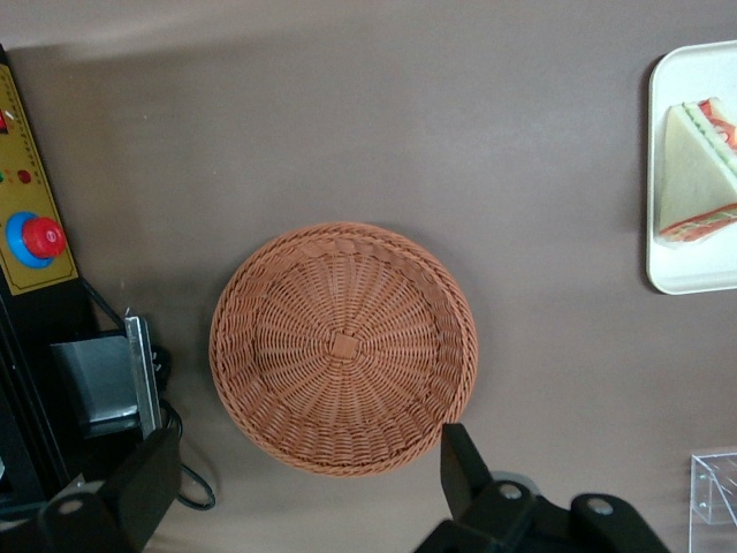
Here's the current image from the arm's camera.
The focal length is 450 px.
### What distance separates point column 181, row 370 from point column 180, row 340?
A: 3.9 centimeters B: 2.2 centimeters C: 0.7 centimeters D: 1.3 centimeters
A

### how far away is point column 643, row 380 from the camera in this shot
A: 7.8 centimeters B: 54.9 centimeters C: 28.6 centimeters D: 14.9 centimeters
B

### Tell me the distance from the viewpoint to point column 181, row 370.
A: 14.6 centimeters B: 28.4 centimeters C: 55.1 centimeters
C

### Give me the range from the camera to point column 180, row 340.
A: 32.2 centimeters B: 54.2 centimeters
B

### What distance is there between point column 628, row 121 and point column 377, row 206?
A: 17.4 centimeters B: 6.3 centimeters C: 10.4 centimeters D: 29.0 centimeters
D

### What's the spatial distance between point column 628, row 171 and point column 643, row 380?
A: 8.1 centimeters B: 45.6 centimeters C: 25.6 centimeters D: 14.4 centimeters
C

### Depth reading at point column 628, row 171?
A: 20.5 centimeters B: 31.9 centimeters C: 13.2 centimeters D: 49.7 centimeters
D

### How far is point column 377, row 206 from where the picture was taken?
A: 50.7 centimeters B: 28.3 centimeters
A

